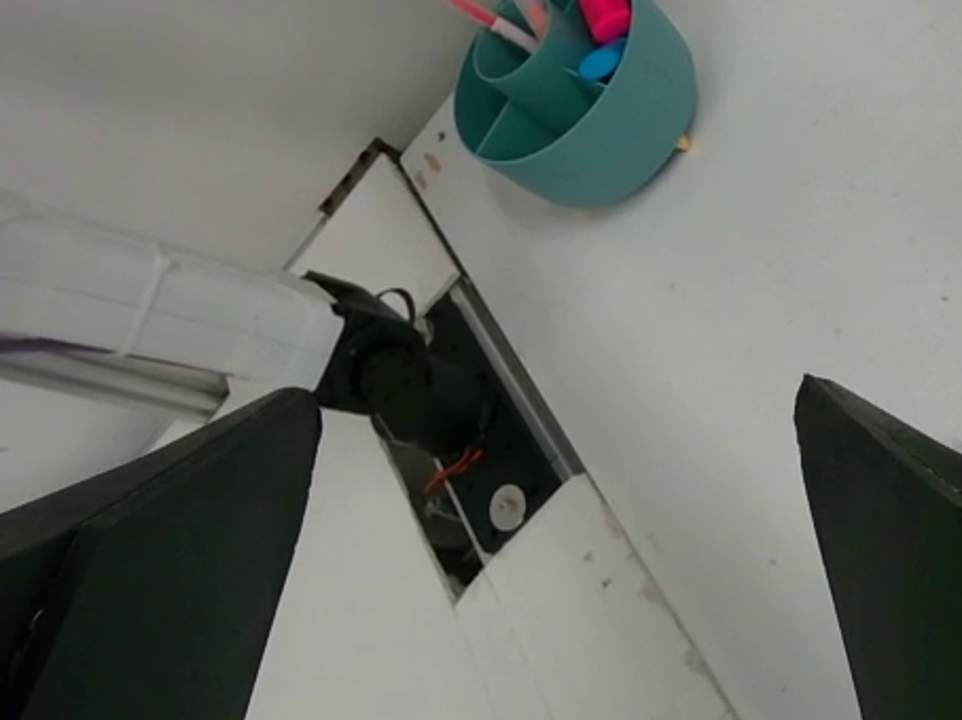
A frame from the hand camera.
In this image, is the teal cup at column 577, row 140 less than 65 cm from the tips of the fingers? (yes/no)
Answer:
Yes.
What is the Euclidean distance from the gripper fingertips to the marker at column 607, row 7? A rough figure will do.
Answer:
The marker at column 607, row 7 lies roughly 0.38 m from the fingertips.
